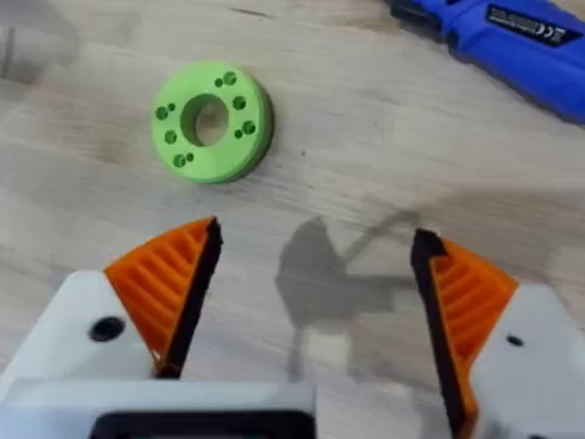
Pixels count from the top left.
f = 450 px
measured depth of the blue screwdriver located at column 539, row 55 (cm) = 23.9
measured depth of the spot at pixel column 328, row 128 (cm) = 31.2
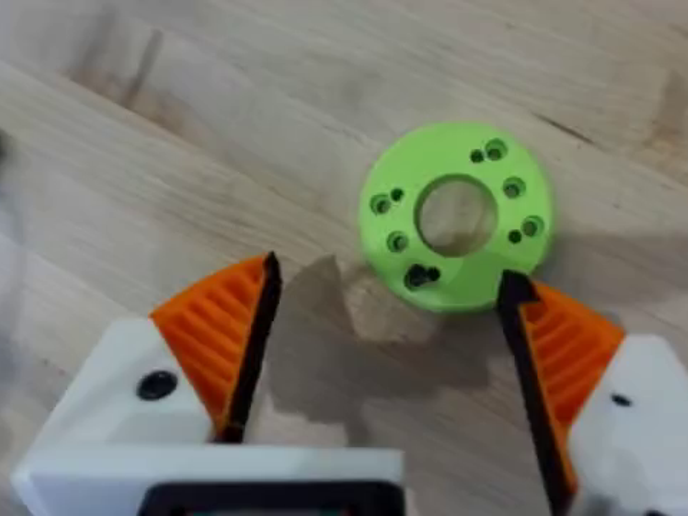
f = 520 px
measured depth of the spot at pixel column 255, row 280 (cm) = 18.9
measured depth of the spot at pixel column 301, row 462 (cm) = 11.5
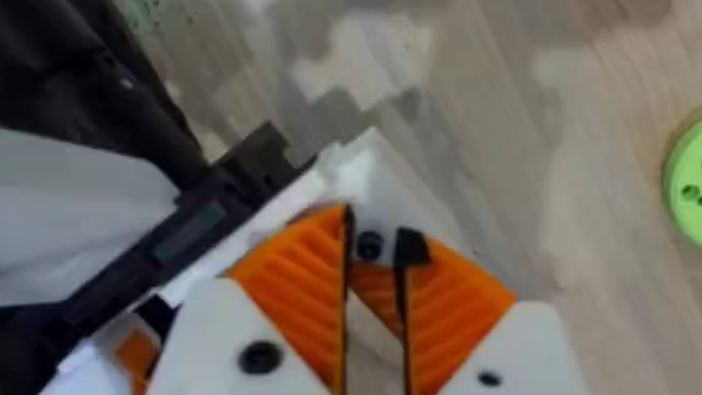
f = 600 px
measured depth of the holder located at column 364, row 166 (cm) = 19.3
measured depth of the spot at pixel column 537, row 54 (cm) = 34.2
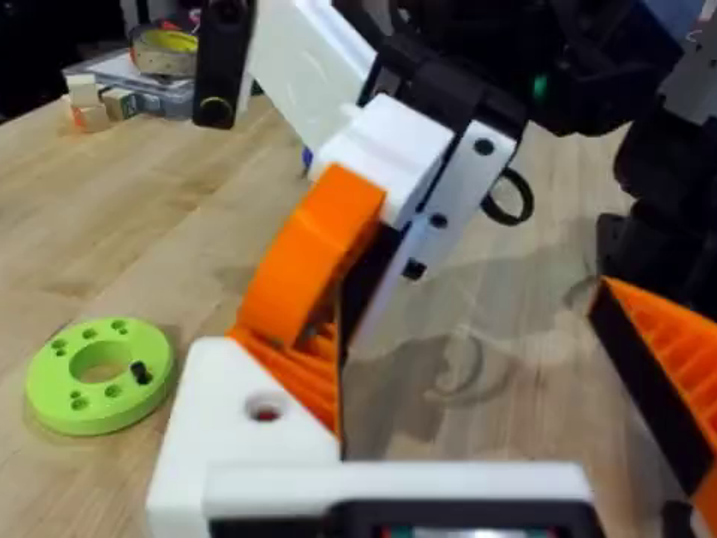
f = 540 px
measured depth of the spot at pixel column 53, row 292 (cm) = 41.9
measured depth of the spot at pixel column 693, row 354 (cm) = 13.8
